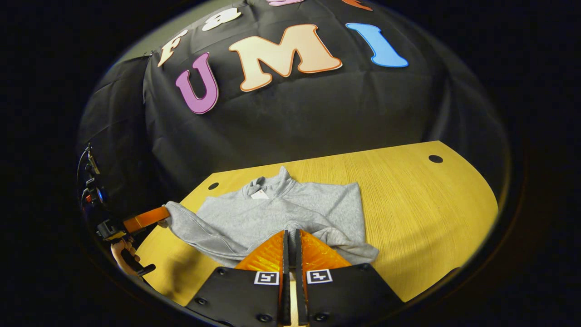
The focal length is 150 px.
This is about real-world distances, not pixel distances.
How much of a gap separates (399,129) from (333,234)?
20.35 inches

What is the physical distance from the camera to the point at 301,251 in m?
0.096

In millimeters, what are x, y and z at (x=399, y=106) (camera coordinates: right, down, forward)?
(401, -256, 382)

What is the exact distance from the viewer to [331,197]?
13.00 inches

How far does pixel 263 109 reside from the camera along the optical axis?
484 mm

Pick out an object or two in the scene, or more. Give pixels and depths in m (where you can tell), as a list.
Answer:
- soft grey fleece garment [281,213]: 0.293 m
- wood-grain table [422,213]

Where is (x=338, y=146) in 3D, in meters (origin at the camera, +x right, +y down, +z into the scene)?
(0.177, -0.091, 0.523)

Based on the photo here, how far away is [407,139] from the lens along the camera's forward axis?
44.6 cm

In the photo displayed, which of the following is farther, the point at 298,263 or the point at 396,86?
the point at 396,86

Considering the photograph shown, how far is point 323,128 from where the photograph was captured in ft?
1.617

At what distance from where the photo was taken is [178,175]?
727 mm

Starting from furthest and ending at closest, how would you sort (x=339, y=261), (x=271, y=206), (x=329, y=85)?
1. (x=329, y=85)
2. (x=271, y=206)
3. (x=339, y=261)

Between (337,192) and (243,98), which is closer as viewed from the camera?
(337,192)

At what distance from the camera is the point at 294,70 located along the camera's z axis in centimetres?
38.7

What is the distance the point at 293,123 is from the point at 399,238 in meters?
0.493

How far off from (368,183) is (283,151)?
0.350 m

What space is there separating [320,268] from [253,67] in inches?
23.44

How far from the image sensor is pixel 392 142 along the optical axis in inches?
18.53
